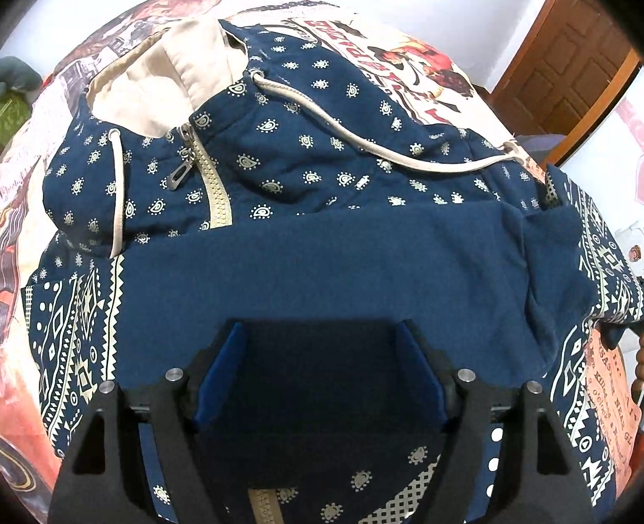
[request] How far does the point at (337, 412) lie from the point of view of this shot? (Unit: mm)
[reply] about 102 mm
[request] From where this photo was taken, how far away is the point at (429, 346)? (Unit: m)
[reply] about 0.090 m
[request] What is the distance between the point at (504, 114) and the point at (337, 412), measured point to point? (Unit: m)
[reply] about 2.217 m
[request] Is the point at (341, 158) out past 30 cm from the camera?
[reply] no
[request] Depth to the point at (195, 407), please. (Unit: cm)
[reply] about 6.1 cm
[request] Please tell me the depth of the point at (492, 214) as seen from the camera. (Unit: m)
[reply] about 0.138 m
